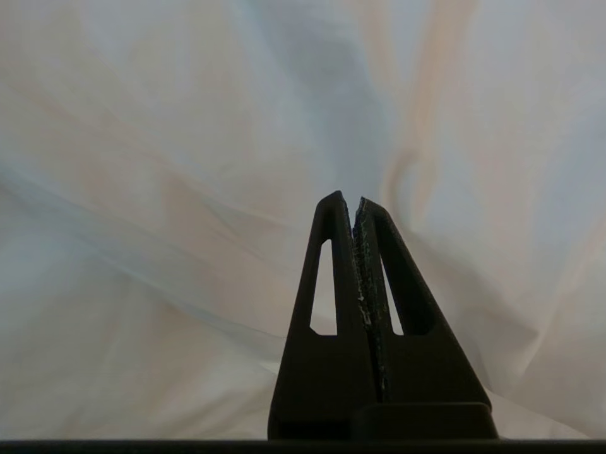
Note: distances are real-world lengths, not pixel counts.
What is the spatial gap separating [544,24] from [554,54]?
0.049 ft

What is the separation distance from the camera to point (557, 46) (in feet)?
0.620

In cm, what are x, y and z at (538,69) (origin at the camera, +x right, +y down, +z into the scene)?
(11.2, -7.5, 18.6)

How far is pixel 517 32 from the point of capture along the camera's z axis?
182 mm

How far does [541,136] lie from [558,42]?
0.047m

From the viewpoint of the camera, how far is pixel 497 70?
7.10 inches

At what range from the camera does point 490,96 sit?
7.11 inches

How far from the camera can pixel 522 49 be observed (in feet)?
0.602

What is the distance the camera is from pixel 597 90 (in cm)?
19.6

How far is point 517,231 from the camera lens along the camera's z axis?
0.185 metres

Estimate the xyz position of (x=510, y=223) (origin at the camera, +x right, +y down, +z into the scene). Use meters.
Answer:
(0.097, -0.002, 0.184)

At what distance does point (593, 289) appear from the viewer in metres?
0.201

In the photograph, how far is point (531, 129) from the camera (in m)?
0.188

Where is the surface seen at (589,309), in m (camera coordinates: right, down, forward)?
(0.148, 0.043, 0.200)

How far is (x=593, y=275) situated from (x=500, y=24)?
5.28 inches
